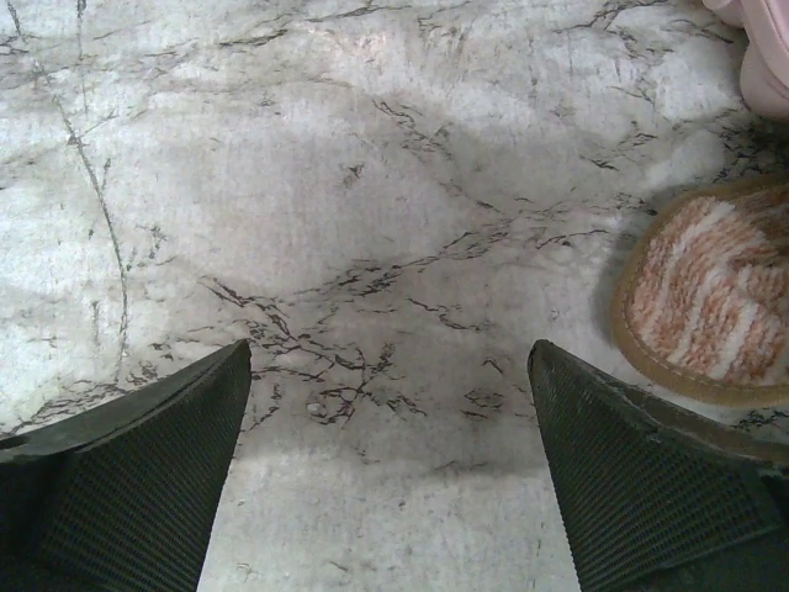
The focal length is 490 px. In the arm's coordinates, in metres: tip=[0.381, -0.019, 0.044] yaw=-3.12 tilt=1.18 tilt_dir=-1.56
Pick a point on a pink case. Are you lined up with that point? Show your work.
Pink case: at (762, 19)
Spot straight below the gripper: (380, 373)
Gap right in the image ≈ 0.140 m
Gap up in the image ≈ 0.122 m
Image right, in the arm's axes = (cos(yaw), sin(yaw)) = (cos(-3.12), sin(-3.12)) = (-1.000, -0.022)
Image up, in the arm's axes = (-sin(yaw), cos(yaw)) = (0.022, -1.000)
Move = gap right × image right + gap up × image up = 0.140 × (-1.000, -0.022) + 0.122 × (0.022, -1.000) = (-0.137, -0.125) m
Goal = tip + move = (0.381, -0.019) + (-0.137, -0.125) = (0.244, -0.144) m
Length of the move = √((-0.137)² + (-0.125)²) = 0.185 m
Lined up (within 0.02 m)? 0.185 ≥ 0.02, so no
